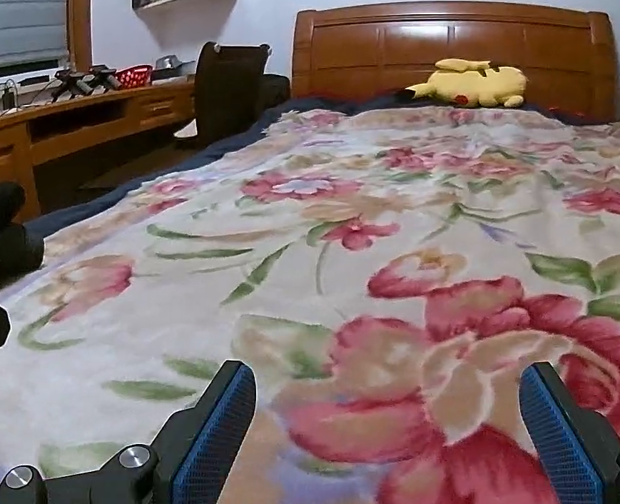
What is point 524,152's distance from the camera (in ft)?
2.946

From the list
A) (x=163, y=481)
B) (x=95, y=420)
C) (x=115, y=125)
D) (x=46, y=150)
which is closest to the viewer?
(x=163, y=481)

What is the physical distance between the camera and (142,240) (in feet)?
1.785

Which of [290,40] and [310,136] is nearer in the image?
[310,136]

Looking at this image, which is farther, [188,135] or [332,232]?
[188,135]

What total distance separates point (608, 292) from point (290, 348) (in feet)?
0.859

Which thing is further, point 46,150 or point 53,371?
point 46,150

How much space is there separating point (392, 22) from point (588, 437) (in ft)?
6.192

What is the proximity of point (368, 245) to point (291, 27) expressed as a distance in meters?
1.728

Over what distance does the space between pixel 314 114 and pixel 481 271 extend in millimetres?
1252

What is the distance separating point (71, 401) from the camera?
0.258 m

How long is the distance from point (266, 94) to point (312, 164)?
0.986 metres

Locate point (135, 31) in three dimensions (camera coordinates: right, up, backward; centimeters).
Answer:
(-92.0, 108.1, -197.3)

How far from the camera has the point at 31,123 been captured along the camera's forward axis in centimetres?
119.9

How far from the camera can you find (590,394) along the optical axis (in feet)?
0.718

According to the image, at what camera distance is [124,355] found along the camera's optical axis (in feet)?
1.013

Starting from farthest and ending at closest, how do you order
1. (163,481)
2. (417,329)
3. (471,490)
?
(417,329), (471,490), (163,481)

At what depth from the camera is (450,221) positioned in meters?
0.520

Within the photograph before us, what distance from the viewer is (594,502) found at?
0.197ft

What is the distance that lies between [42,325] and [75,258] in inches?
6.73

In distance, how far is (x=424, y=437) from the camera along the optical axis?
0.701ft

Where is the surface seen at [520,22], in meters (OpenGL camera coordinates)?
(0.787, 0.915, -1.487)

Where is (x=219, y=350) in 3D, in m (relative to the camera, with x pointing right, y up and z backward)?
(-0.064, -0.067, -0.308)
